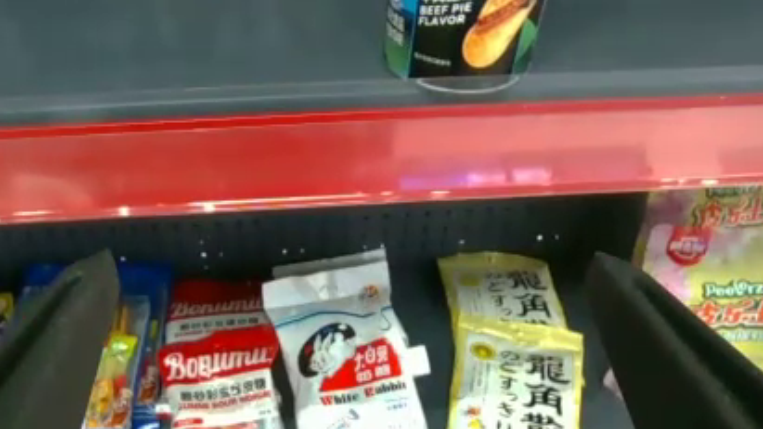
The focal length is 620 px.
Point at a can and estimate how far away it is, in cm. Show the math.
Position in the image: (463, 2)
Endpoints: (389, 13), (537, 23)
Size in the image = sqrt((537 - 389)^2 + (23 - 13)^2) = 148 px
Real size ≈ 5.9 cm
Depth = focal length * real size / size in the image = 620 * 5.9 / 148 = 24.7 cm
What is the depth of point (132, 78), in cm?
27.6
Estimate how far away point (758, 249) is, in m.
0.547
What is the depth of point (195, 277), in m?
0.756
